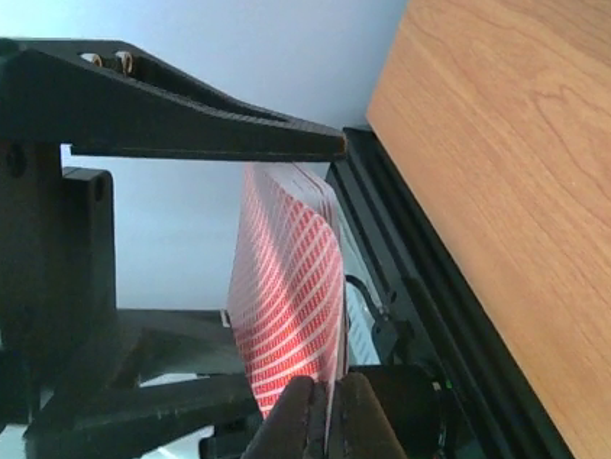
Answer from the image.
(1) how far between the spot at pixel 55,45 and the spot at pixel 543,245
1: 0.136 m
2: 0.255 m
Solution: 2: 0.255 m
(2) Okay, the spot at pixel 314,251 versus the spot at pixel 83,223: which one's closer to the camera?
1: the spot at pixel 83,223
2: the spot at pixel 314,251
Solution: 2: the spot at pixel 314,251
(3) Identify whichever of the spot at pixel 271,22 and the spot at pixel 55,45 lies farther from the camera.
1: the spot at pixel 271,22
2: the spot at pixel 55,45
Solution: 1: the spot at pixel 271,22
(4) distance camera the spot at pixel 543,245
1: 0.298 m
2: 0.647 m
Solution: 1: 0.298 m
(5) The spot at pixel 462,442 vs the spot at pixel 293,246: is the first one farther from the camera?
1: No
2: Yes
Solution: 2: Yes
